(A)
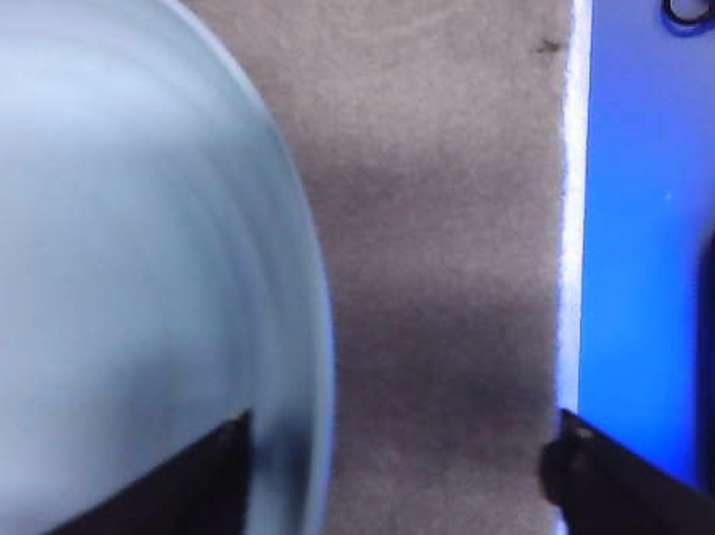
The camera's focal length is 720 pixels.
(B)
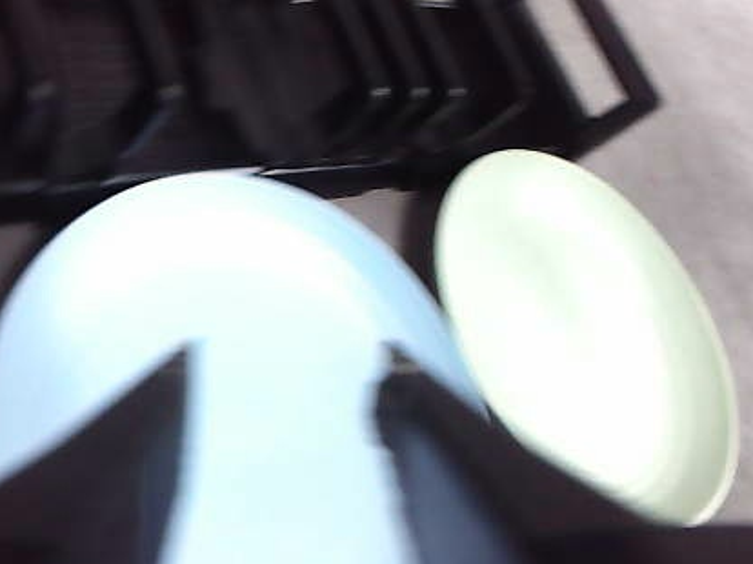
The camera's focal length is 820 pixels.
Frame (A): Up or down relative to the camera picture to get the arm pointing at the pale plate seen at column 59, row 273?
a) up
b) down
a
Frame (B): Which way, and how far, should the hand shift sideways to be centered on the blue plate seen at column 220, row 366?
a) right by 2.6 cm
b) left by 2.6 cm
b
